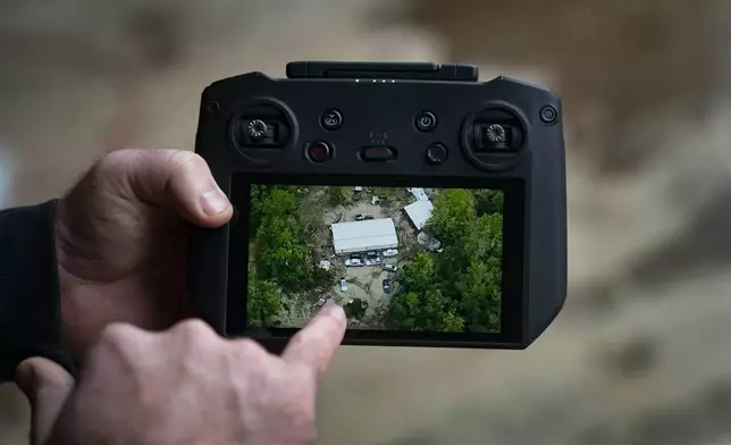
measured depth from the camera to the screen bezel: 61.5 cm
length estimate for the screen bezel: 14.2 cm
